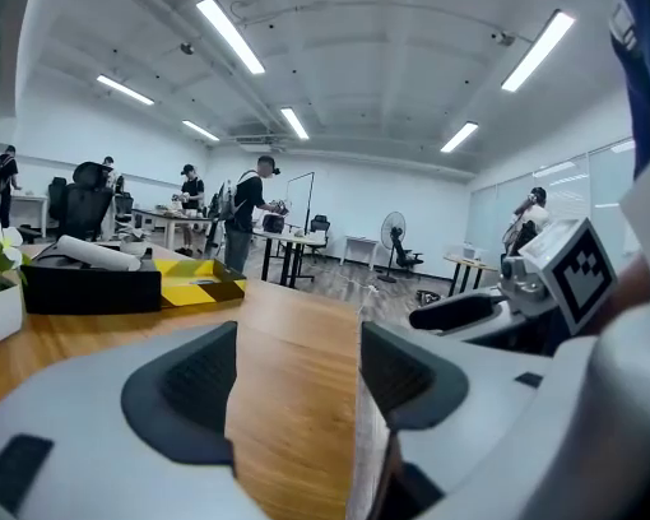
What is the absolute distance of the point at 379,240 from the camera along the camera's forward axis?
15.927 feet

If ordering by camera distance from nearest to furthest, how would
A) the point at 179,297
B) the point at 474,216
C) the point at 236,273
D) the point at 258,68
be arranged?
the point at 179,297, the point at 236,273, the point at 258,68, the point at 474,216

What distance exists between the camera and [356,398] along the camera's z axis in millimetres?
232

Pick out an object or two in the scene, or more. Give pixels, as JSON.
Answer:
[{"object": "yellow box", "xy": [196, 282]}]

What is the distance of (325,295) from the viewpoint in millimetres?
2645

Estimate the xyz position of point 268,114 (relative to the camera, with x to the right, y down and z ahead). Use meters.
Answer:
(-1.250, -3.398, 3.581)

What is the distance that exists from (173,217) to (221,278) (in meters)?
2.30

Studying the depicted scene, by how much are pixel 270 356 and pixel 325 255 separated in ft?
15.65

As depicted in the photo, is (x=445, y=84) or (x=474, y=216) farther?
(x=474, y=216)

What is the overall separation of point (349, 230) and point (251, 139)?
3767 mm

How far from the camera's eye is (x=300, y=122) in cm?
312.9

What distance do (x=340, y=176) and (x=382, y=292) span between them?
3.25 m

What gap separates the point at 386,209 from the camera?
4.79 m

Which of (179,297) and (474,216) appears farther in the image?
(474,216)

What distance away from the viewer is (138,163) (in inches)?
115.12

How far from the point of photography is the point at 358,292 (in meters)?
3.00

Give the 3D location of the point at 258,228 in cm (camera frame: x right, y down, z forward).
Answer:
(-88.7, -40.7, 242.7)

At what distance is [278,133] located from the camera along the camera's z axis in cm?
439.5
